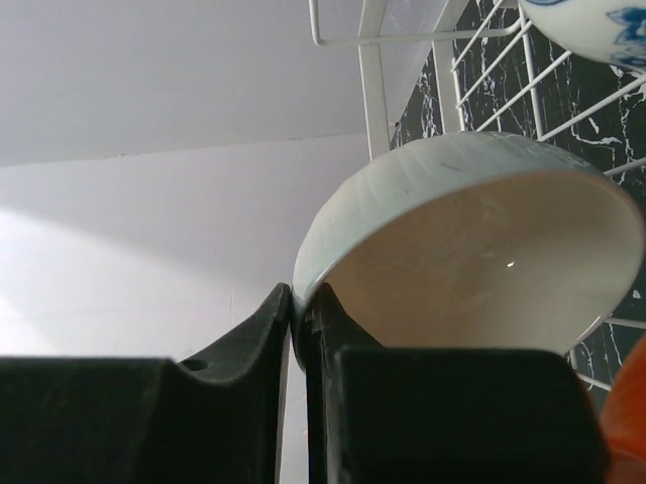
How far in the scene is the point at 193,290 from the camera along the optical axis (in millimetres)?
753

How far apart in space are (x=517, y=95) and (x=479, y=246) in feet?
0.464

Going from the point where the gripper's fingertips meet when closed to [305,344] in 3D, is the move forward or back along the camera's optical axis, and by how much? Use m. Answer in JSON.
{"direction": "back", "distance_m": 0.026}

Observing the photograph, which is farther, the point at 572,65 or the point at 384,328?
the point at 572,65

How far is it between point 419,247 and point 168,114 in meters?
0.576

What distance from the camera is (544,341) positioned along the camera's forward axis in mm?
170

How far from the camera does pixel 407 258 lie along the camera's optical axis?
0.614ft

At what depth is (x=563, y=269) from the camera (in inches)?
6.51

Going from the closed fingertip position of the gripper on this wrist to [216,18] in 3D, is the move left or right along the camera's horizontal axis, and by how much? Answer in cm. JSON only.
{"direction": "left", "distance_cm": 10.8}

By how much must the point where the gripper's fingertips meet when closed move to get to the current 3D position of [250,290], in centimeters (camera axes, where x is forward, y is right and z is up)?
(60.5, -13.0, -6.9)

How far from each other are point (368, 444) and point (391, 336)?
0.510 ft

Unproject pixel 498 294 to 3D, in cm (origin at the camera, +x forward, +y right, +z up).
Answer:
(18.2, 8.0, -2.3)

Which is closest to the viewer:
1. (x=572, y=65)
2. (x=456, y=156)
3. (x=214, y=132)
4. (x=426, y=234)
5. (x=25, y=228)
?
(x=456, y=156)

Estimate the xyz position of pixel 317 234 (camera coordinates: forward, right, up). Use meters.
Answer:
(0.132, -0.002, 0.004)

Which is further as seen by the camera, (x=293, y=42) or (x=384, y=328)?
(x=293, y=42)

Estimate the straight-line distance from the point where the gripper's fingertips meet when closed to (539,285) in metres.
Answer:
0.105

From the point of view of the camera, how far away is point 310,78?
0.550m

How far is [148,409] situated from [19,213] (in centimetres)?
92.9

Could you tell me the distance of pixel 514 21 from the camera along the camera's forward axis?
27.4 cm

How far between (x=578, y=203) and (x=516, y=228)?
0.095ft

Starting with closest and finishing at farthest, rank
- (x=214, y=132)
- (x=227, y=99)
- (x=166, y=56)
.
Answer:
(x=166, y=56) → (x=227, y=99) → (x=214, y=132)

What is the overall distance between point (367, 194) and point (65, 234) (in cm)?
81.5

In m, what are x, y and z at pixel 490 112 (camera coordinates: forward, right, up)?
(0.322, 0.136, 0.109)

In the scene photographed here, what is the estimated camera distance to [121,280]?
75.4cm

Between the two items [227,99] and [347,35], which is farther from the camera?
[227,99]

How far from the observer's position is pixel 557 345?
0.553 feet

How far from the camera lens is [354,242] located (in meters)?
0.114
